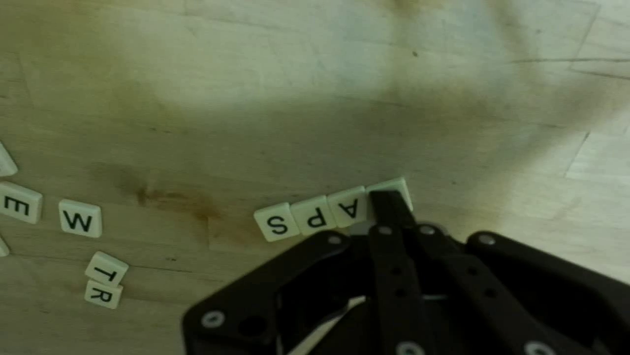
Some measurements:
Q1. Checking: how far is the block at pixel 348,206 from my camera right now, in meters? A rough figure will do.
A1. ~0.17 m

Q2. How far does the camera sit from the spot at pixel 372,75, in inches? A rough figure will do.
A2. ~6 in

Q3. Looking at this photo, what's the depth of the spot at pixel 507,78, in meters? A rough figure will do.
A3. ~0.14 m

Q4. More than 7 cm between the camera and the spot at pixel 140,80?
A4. Yes

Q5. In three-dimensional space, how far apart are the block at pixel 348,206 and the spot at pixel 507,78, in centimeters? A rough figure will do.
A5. ~9 cm

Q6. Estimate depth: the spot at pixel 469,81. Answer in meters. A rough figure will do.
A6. ~0.14 m

